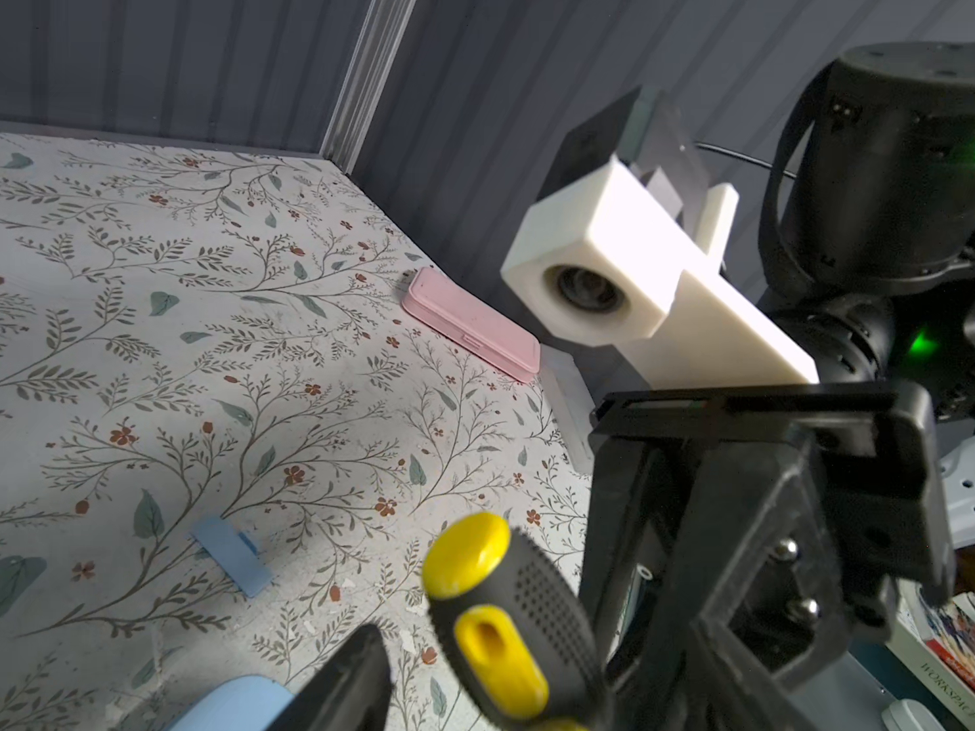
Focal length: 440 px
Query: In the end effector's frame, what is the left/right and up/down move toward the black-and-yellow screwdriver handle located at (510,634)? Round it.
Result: left by 0 cm and up by 3 cm
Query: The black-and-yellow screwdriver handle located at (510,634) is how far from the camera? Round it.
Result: around 7 cm
